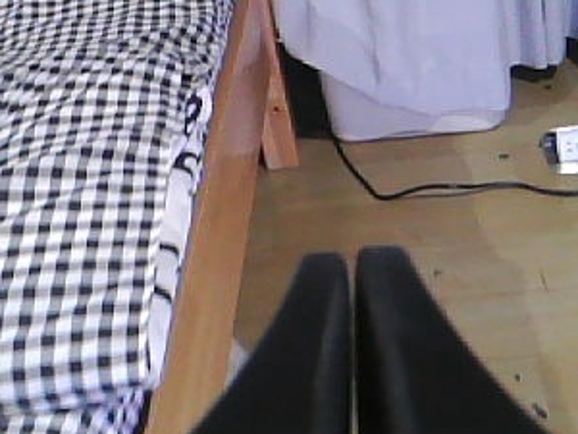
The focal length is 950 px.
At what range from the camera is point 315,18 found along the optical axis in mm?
1603

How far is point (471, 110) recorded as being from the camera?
5.607 feet

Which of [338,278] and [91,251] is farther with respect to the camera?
[91,251]

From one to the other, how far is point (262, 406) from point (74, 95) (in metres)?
0.892

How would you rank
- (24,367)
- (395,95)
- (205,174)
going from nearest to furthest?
(24,367) < (205,174) < (395,95)

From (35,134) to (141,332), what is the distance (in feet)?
0.833

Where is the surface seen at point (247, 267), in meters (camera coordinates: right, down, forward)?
(-0.066, 0.079, 1.580)

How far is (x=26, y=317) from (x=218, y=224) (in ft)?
1.307

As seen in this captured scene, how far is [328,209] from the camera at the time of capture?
1.664 metres

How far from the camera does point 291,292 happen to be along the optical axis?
107 mm

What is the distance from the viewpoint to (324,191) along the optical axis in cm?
170.2

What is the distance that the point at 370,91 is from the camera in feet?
5.406

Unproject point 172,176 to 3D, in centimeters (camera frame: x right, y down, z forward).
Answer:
(-11.3, -4.0, 94.4)

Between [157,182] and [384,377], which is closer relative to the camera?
[384,377]

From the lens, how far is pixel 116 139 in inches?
34.48

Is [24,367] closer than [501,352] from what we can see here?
Yes

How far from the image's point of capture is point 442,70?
65.57 inches

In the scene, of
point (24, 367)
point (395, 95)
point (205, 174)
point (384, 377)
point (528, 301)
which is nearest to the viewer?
point (384, 377)

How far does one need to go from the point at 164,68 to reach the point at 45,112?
13.3 cm

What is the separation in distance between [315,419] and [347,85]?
158.9 cm

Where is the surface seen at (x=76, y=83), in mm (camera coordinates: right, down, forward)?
(-212, -133, 962)

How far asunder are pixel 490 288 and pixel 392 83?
40.9 centimetres

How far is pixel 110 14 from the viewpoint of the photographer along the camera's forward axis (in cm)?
120.4
